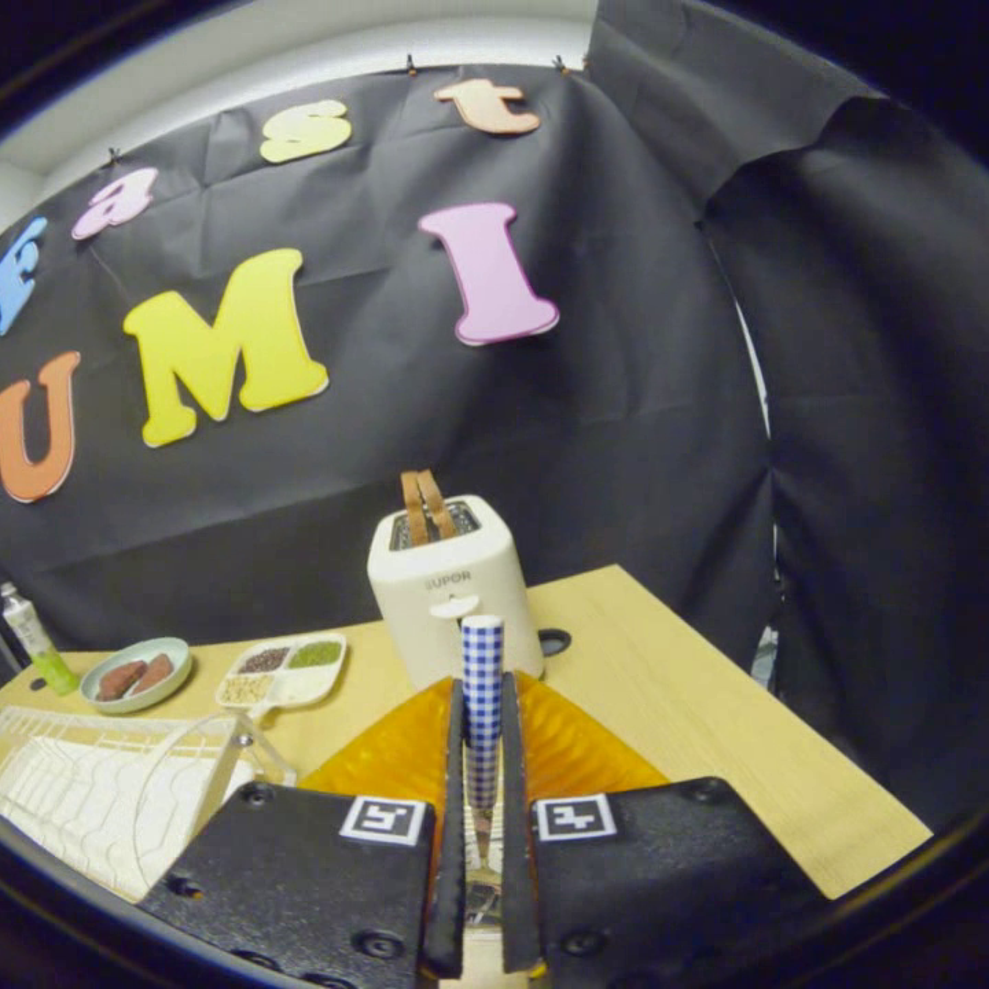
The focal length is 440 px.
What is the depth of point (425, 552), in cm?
32.9
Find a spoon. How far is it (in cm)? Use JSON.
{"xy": [481, 701], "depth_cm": 11.7}
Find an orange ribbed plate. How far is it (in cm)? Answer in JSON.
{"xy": [576, 749], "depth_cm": 8.7}
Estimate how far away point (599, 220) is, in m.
0.579
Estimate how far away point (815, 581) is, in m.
0.581
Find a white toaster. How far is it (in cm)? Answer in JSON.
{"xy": [452, 584], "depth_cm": 30.6}
